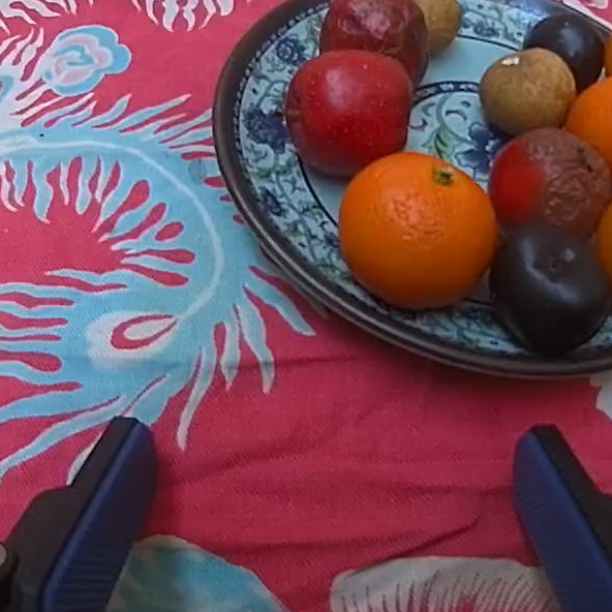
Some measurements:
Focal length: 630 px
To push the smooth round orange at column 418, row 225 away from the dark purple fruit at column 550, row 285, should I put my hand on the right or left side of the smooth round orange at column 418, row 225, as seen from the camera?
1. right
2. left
1
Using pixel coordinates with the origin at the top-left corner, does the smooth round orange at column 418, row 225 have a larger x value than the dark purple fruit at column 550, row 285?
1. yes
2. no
2
